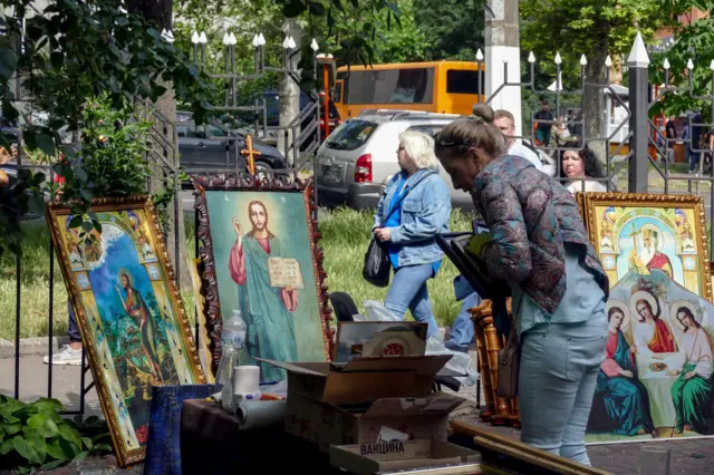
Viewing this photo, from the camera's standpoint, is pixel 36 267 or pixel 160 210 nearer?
pixel 160 210

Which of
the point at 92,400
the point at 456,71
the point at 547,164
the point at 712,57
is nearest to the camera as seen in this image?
the point at 92,400

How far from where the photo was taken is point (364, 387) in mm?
4523

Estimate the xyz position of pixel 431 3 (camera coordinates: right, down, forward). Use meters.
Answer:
(3.33, -10.48, 57.62)

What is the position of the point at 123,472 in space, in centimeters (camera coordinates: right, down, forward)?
(-120, 121, 661)

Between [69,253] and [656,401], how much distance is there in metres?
3.53

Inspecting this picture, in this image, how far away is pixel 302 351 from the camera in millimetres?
7281

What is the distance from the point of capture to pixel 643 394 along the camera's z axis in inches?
300

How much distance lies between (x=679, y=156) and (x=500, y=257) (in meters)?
41.7

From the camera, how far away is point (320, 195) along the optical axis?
19250 millimetres

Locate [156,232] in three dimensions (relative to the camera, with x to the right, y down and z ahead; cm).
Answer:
(-110, -3, 706)

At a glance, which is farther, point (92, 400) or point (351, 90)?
point (351, 90)

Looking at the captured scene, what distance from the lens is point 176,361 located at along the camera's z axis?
23.0 ft

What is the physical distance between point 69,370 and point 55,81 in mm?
3686

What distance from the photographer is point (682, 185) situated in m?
31.1

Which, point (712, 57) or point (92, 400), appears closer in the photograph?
point (92, 400)

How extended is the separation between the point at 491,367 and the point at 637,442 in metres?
0.97

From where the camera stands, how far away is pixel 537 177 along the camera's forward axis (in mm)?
4719

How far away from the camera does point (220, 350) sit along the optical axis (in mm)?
6895

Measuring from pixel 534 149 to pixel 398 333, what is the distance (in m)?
5.63

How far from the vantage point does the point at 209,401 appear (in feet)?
17.4

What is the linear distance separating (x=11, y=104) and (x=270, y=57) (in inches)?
1375

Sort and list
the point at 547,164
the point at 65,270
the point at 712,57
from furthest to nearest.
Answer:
1. the point at 712,57
2. the point at 547,164
3. the point at 65,270
